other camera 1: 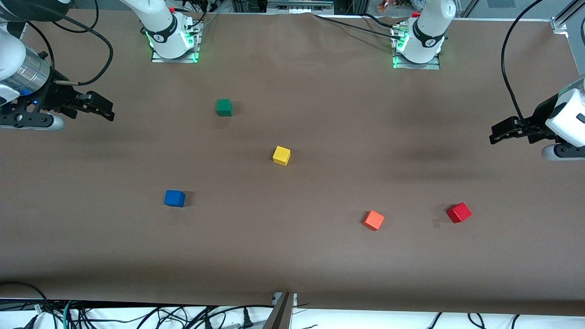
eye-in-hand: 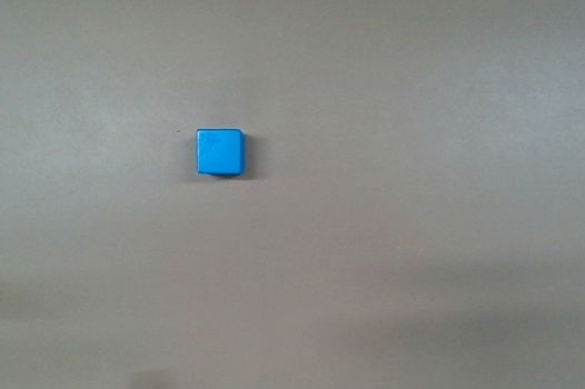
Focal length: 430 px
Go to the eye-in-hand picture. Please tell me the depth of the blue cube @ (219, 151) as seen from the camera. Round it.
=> 48 centimetres
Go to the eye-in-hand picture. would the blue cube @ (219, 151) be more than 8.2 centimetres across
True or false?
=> False
